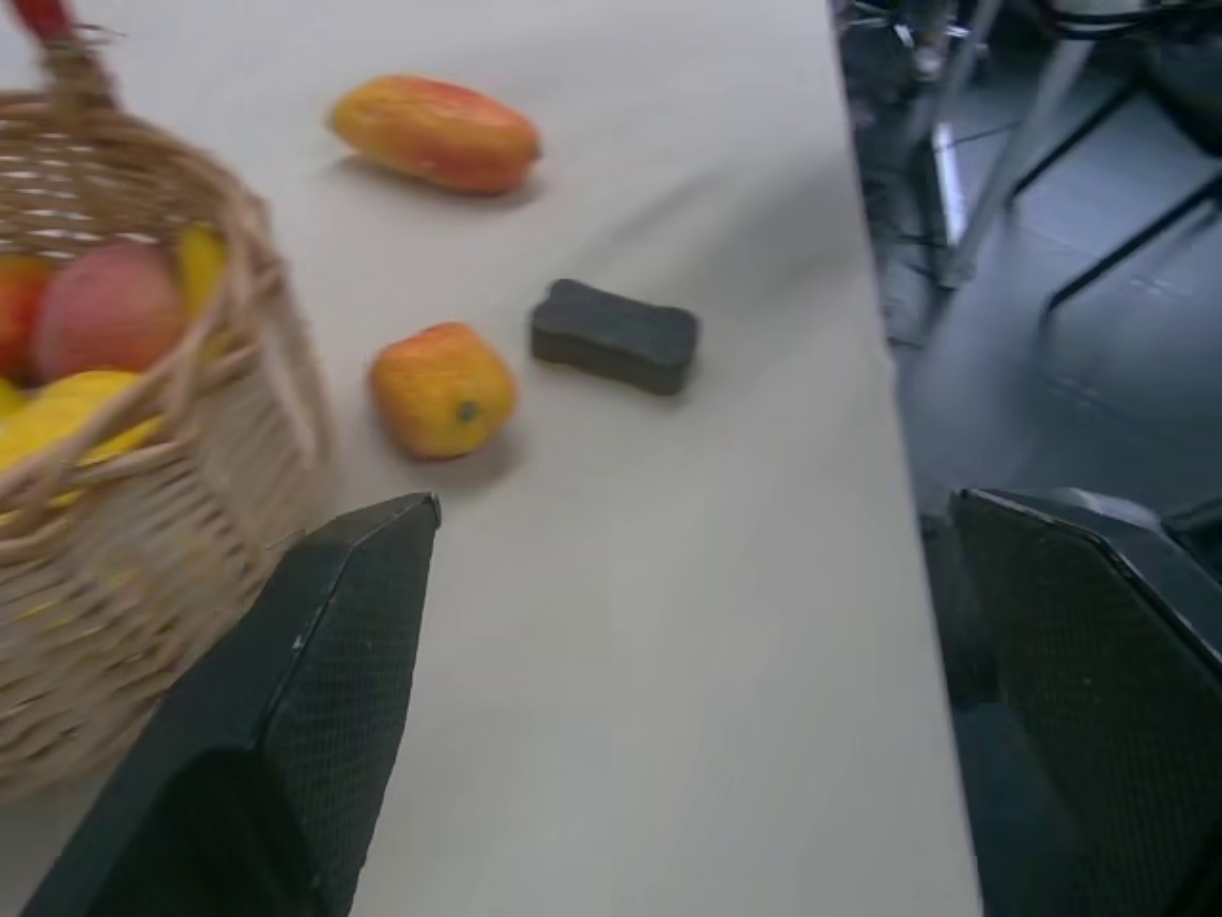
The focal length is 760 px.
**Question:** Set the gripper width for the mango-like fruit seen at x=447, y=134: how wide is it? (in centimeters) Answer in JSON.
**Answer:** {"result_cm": 4.8}

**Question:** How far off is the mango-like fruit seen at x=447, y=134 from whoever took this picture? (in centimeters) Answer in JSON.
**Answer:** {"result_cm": 37.6}

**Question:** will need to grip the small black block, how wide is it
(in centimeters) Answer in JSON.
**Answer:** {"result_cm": 3.5}

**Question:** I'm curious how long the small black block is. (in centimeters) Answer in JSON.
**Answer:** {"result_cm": 6.9}

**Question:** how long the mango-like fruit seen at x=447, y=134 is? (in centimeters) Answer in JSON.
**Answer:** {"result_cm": 9.9}

